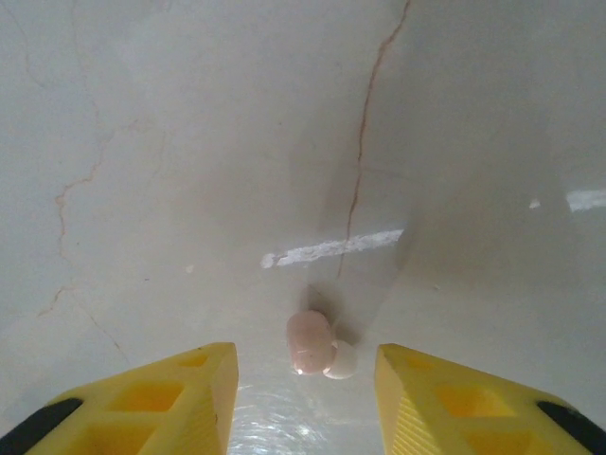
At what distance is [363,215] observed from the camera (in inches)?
3.81

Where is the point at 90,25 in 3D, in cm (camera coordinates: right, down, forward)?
(-5.3, -5.1, 9.3)

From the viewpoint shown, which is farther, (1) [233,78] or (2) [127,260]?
(2) [127,260]

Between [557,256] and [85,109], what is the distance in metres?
0.13

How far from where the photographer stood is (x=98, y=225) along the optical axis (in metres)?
0.13

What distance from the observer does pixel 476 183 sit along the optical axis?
3.29 inches

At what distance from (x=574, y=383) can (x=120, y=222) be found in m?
0.15

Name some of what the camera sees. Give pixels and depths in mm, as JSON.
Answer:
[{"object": "table", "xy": [189, 142], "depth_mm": 102}]

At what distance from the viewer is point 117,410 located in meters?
0.06

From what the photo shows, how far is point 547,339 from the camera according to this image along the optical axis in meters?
0.10

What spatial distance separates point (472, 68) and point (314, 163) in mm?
40

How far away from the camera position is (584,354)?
0.320 feet

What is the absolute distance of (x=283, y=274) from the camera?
4.57 inches

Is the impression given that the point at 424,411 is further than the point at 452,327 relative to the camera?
No

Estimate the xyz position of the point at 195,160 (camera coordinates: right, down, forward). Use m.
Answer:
(-0.029, -0.018, 0.104)

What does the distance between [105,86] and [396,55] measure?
77 millimetres

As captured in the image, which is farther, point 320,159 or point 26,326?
point 26,326

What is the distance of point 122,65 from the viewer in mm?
96
